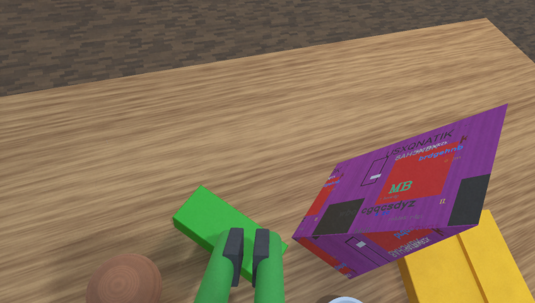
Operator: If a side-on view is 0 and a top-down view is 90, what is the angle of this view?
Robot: 57°
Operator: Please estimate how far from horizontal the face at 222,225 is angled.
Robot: 0°
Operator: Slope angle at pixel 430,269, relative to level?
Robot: 0°
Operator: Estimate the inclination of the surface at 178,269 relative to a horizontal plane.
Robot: 0°
